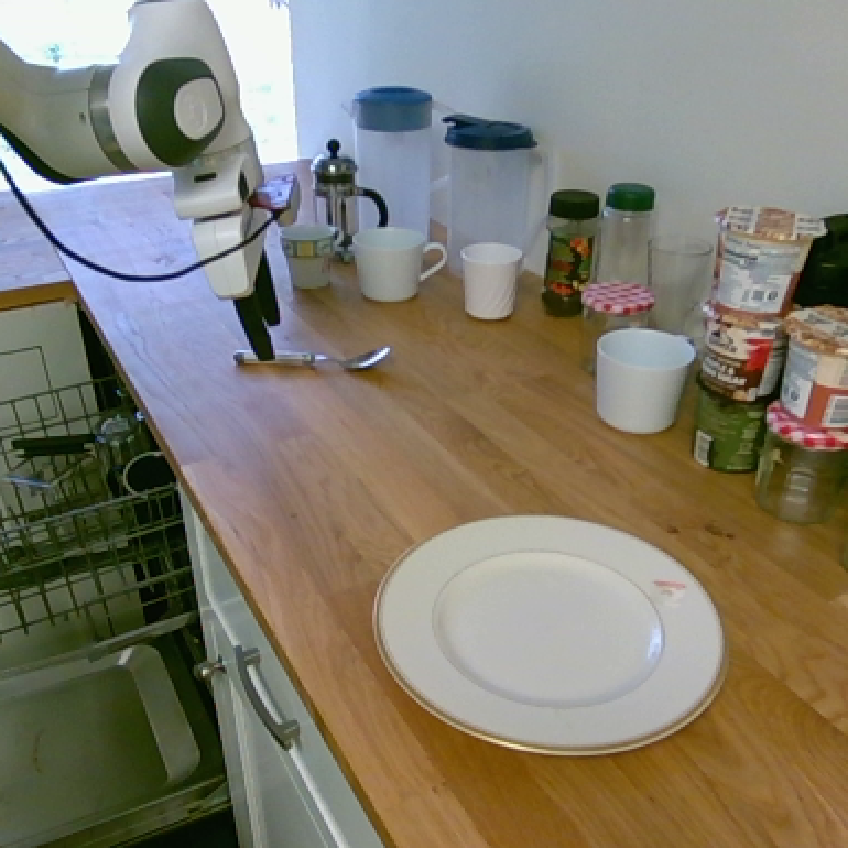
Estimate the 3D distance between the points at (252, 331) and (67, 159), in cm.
24.1
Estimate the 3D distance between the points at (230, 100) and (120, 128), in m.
0.131
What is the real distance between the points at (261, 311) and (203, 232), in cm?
11.2
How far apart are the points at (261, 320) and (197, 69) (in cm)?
24.9
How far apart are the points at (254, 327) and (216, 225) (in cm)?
12.7
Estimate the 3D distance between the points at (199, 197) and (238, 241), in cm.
5.3
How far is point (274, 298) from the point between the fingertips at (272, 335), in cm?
4.8
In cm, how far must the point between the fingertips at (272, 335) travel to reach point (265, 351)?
5.0
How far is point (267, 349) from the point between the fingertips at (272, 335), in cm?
5.0
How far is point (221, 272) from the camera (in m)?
0.812
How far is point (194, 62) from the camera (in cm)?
73.2
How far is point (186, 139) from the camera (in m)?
0.719
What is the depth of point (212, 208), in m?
0.786
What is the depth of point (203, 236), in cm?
79.8
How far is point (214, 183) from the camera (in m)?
0.796
